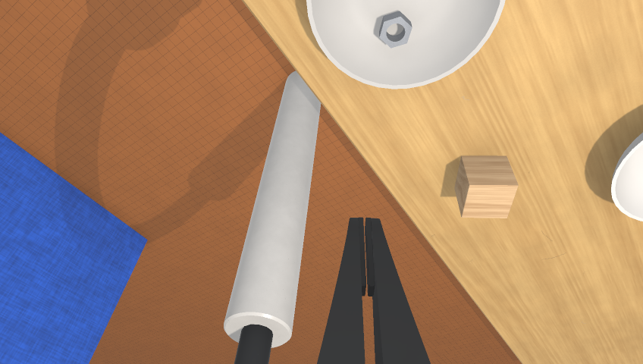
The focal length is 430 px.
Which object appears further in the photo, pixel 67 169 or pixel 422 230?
pixel 67 169

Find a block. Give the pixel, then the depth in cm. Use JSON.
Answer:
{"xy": [485, 186], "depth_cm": 34.4}

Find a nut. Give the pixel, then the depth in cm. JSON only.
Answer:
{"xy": [397, 38], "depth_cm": 29.4}

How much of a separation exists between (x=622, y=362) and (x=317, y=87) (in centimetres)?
58.4

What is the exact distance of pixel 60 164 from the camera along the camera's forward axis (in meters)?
1.260

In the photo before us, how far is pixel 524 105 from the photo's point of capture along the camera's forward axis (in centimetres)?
33.5

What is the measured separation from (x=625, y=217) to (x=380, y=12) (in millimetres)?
312

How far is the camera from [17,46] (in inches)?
39.88

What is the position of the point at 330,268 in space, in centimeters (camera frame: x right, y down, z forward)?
(3.1, 30.4, 150.9)

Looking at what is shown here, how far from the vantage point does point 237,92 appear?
105.6 cm

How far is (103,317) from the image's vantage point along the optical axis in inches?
48.36

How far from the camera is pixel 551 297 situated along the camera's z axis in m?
0.501

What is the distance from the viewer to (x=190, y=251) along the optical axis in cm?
149.5

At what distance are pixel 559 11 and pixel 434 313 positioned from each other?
1.527 m

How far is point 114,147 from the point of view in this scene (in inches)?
47.31

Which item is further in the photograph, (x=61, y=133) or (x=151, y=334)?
(x=151, y=334)

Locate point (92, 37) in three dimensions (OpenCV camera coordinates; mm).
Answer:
(-525, -331, 985)

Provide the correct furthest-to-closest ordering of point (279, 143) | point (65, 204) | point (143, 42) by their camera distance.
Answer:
point (65, 204)
point (143, 42)
point (279, 143)

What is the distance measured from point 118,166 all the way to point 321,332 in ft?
3.472
